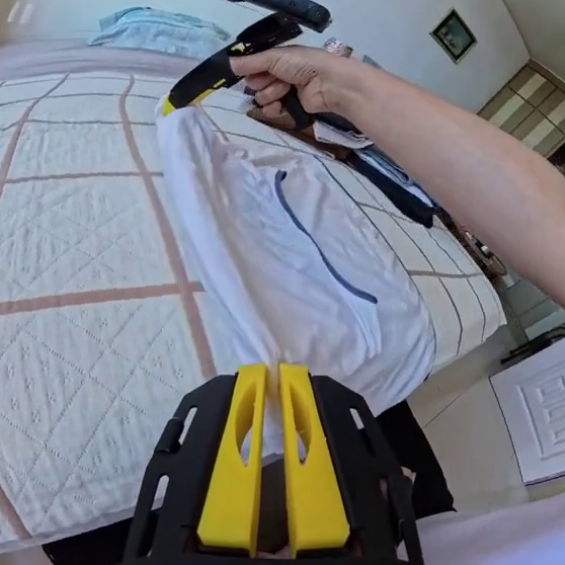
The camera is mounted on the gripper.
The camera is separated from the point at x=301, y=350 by 0.283 metres.
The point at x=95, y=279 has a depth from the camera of 0.221 metres.
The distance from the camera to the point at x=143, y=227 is 0.289 metres.
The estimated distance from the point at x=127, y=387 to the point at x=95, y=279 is 0.102 metres.
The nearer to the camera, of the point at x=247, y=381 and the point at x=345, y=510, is the point at x=345, y=510.
